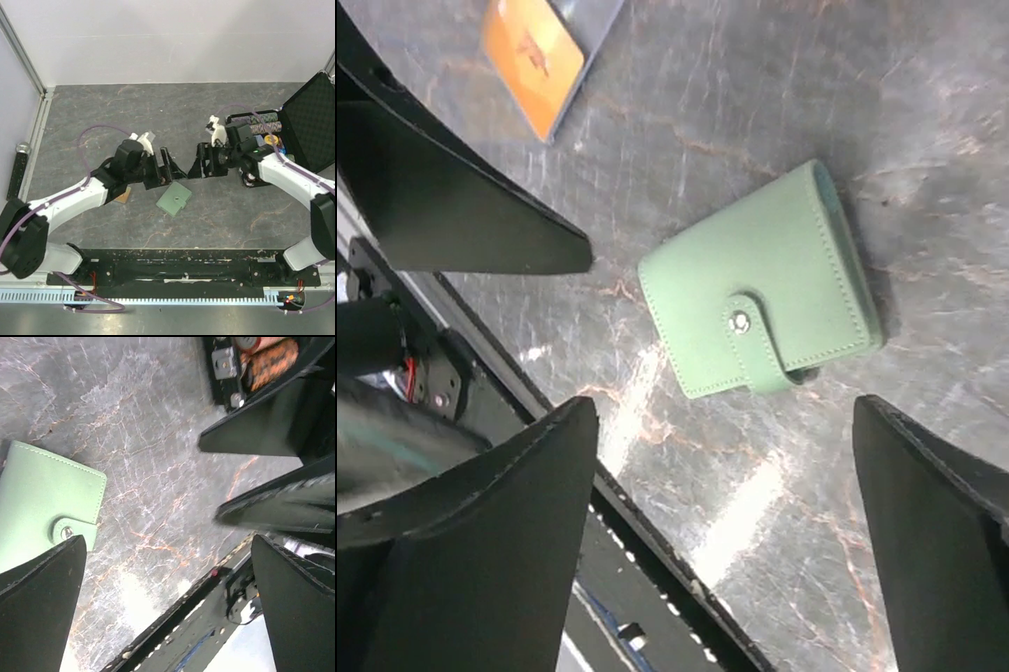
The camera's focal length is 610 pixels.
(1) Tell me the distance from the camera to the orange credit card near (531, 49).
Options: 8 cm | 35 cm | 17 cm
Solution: 35 cm
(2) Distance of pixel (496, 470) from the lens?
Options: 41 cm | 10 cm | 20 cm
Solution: 10 cm
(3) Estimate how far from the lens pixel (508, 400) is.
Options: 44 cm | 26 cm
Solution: 44 cm
